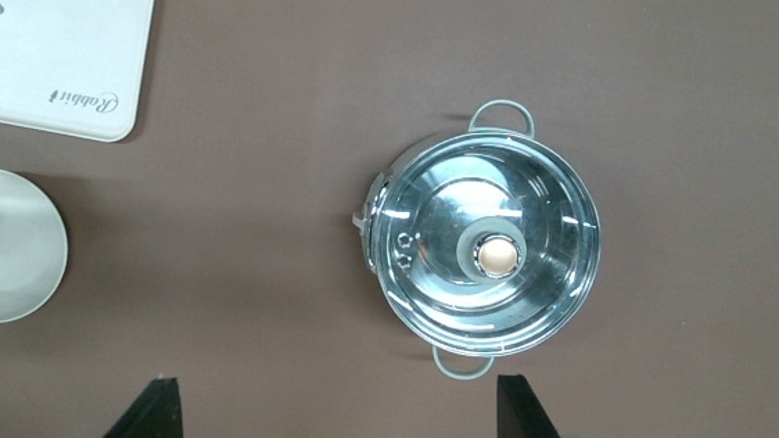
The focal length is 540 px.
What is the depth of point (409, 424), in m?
0.71
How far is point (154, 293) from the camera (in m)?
0.70
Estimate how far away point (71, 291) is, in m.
0.70
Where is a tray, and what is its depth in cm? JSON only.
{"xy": [36, 32], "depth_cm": 67.7}
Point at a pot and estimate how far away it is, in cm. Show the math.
Position in the image: (477, 226)
Endpoints: (385, 297), (581, 183)
Apparent span = sqrt((581 - 385)^2 + (297 - 183)^2) = 227 px
Actual span: about 24.3 cm
Depth = focal length * actual span / apparent span = 540 * 24.3 / 227 = 57.8 cm
